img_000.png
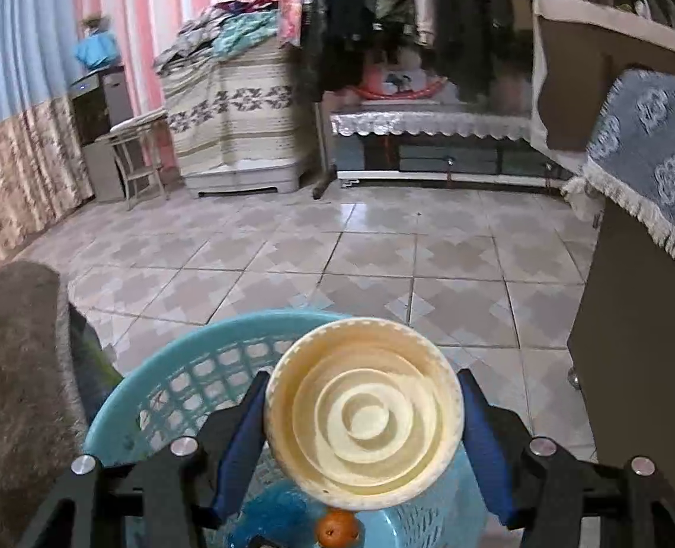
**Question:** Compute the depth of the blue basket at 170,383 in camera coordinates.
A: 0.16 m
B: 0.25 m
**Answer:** B: 0.25 m

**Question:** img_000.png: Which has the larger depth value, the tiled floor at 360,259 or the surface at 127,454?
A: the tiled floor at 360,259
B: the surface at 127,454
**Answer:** A: the tiled floor at 360,259

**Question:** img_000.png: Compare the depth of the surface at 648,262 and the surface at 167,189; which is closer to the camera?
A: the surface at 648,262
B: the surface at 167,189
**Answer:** A: the surface at 648,262

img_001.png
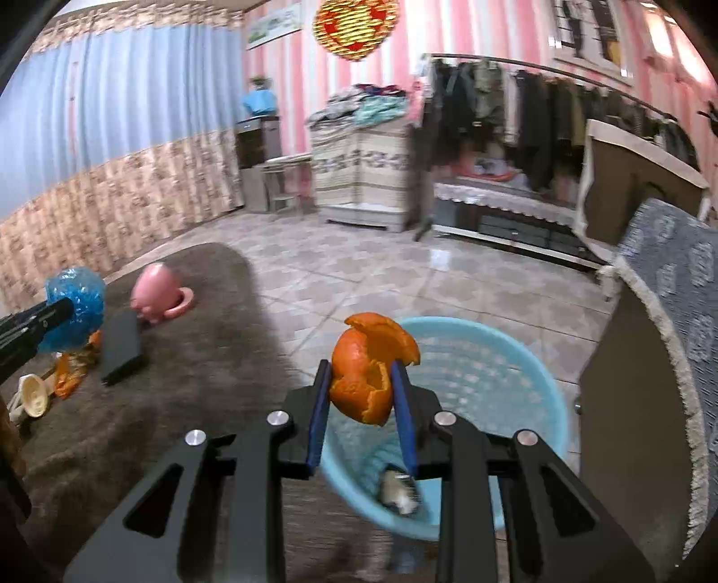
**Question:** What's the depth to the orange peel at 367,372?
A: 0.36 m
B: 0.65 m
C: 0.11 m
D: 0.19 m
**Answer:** C: 0.11 m

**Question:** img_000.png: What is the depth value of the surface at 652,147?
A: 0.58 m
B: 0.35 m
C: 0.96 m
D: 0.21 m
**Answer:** B: 0.35 m

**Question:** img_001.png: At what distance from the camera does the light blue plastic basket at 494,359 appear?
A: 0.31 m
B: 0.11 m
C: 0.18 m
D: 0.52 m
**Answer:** A: 0.31 m

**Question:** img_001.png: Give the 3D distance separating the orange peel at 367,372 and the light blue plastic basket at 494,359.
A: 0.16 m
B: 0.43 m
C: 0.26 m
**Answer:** C: 0.26 m

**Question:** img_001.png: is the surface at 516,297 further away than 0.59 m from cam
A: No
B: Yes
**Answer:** B: Yes

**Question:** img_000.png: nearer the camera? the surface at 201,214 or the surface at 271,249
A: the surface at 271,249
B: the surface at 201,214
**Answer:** A: the surface at 271,249

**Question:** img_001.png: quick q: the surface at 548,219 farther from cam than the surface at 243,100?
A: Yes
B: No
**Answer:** B: No

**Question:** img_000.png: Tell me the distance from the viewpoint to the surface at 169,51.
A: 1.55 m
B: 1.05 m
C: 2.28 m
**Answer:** A: 1.55 m

